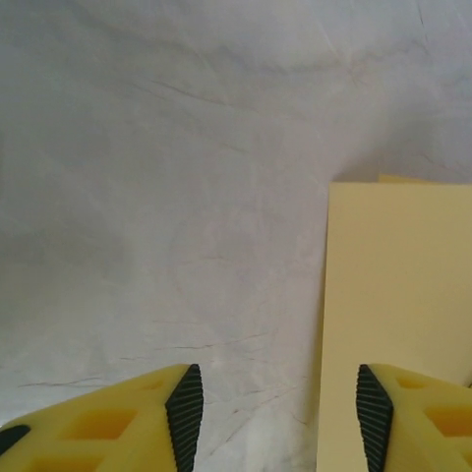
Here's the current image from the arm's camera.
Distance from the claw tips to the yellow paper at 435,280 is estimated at 0.10 meters.
